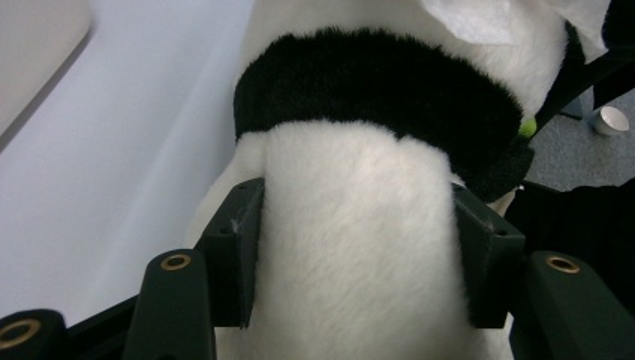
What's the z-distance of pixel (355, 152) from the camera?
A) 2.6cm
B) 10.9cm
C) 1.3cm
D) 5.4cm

B) 10.9cm

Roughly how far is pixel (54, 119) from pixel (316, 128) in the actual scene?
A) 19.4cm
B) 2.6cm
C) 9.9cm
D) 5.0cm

A) 19.4cm

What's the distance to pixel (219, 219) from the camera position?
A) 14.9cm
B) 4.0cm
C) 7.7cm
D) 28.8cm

C) 7.7cm

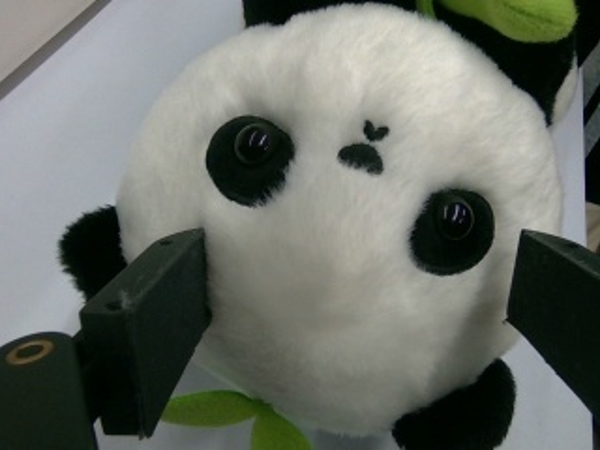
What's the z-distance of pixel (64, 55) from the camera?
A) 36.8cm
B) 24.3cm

B) 24.3cm

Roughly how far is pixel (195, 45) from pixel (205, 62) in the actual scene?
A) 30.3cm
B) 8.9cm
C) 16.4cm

C) 16.4cm

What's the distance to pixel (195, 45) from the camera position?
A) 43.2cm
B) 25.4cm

B) 25.4cm

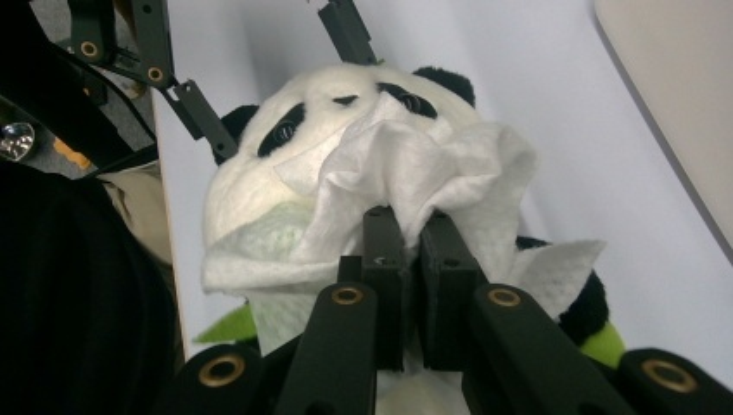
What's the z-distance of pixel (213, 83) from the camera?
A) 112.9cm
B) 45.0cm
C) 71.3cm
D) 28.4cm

D) 28.4cm

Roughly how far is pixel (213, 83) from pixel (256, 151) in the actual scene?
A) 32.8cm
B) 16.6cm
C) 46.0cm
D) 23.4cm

B) 16.6cm

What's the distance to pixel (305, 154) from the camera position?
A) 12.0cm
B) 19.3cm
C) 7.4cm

A) 12.0cm

